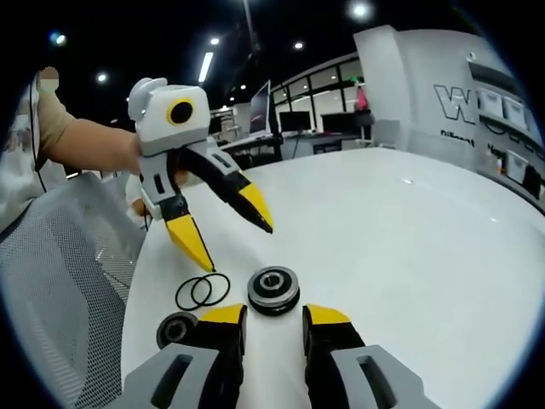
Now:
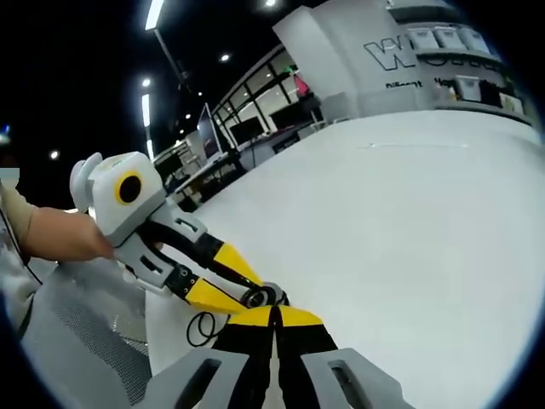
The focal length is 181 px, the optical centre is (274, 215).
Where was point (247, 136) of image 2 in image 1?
[292, 127]
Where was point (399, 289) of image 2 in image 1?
[397, 323]
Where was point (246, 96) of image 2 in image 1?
[305, 89]
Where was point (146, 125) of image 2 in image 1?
[201, 81]
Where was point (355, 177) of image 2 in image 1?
[388, 205]
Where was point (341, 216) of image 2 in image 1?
[365, 235]
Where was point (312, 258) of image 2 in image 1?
[327, 264]
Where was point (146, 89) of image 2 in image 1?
[212, 47]
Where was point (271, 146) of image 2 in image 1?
[312, 145]
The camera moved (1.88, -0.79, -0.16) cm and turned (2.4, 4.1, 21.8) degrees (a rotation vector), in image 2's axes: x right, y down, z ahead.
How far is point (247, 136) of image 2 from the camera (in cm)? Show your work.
Same point in image 1: (292, 127)
Lens distortion: too large to triangulate
Depth by eye ≈ 225.8 cm
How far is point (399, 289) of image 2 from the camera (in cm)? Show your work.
Same point in image 1: (397, 323)
Lens distortion: too large to triangulate
Depth by eye ≈ 10.3 cm
